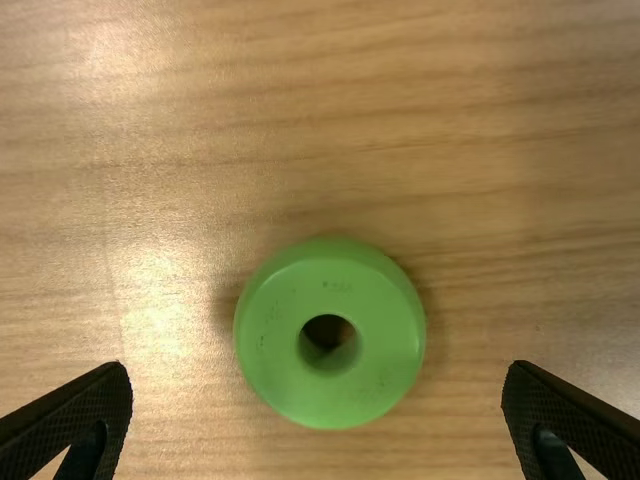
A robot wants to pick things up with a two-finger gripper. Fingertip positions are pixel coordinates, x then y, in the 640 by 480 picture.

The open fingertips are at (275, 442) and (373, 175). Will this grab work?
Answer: Yes

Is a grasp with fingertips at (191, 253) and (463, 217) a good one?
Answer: No

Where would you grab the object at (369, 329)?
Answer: [[209, 308], [454, 335]]

